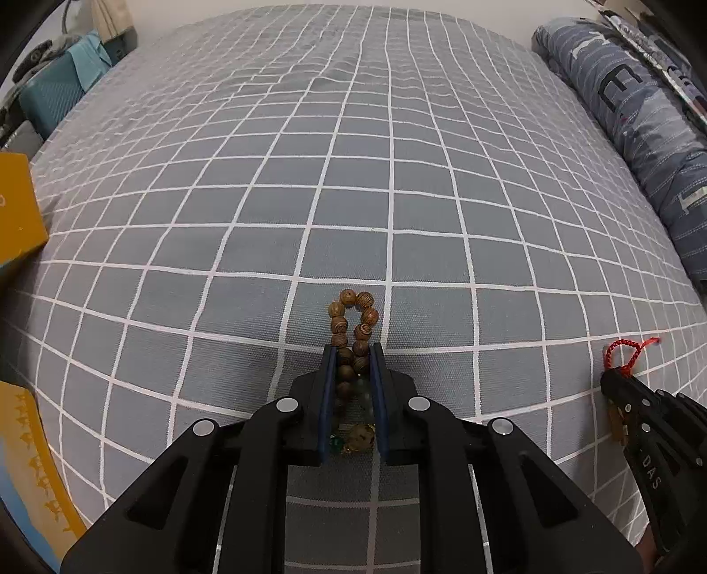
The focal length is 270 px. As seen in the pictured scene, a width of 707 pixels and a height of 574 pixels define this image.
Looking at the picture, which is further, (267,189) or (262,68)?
(262,68)

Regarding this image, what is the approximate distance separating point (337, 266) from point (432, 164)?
12.9cm

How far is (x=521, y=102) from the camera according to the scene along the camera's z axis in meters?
0.325

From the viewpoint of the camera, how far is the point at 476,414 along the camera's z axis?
113 mm

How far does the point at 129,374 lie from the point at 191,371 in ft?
0.145

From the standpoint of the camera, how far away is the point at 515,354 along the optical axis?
12.8cm

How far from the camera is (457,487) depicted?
0.044 meters

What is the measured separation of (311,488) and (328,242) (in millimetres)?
129

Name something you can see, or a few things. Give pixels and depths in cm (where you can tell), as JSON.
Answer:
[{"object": "yellow box", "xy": [18, 221]}, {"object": "grey checked bedspread", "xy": [354, 199], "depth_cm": 17.4}, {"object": "rolled blue striped quilt", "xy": [641, 133]}, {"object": "brown wooden bead bracelet", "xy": [354, 320]}, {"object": "teal case", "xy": [53, 97]}]

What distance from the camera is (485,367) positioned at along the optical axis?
124 millimetres

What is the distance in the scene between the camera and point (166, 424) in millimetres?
100

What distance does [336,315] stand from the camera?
4.99 inches

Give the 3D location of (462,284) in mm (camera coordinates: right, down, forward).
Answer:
(64, -3, 147)

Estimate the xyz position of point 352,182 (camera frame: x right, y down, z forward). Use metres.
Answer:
(0.001, -0.076, 0.182)

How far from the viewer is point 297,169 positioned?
0.611 ft

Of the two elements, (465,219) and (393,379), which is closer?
(393,379)

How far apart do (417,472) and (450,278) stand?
0.344 feet

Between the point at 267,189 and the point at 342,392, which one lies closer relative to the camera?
the point at 342,392
